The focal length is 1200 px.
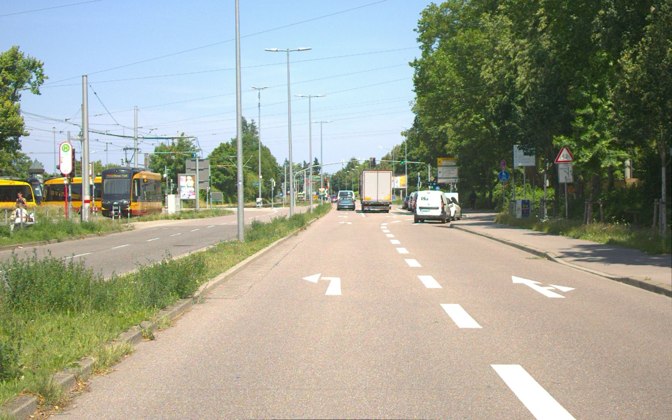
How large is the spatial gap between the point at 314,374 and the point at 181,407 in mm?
1839

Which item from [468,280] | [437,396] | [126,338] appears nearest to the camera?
[437,396]

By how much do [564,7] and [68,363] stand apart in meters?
47.2

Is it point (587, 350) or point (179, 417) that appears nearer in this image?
point (179, 417)

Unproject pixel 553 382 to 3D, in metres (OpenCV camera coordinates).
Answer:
(1.79, 1.43, 9.78)

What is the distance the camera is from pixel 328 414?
8.32 metres

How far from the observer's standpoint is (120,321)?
42.8 feet

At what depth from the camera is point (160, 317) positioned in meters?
13.6

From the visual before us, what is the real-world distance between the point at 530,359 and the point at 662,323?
4125 millimetres

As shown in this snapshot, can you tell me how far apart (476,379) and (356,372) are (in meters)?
1.02

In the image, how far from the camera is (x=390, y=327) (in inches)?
543

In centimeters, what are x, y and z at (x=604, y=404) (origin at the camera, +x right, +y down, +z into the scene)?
(199, 145, 884)

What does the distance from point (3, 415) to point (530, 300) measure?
11.4 m

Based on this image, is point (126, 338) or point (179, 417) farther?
point (126, 338)

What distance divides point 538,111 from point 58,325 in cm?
5116

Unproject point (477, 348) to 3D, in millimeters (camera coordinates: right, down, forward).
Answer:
(1434, 1412, 11922)

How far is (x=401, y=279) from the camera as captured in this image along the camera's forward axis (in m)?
21.6

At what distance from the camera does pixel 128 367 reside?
1051cm

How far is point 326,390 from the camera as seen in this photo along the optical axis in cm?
943

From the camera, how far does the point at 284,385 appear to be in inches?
380

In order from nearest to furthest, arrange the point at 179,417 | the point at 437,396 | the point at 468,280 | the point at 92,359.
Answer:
the point at 179,417
the point at 437,396
the point at 92,359
the point at 468,280

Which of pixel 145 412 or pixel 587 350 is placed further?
pixel 587 350

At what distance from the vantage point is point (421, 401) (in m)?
8.94
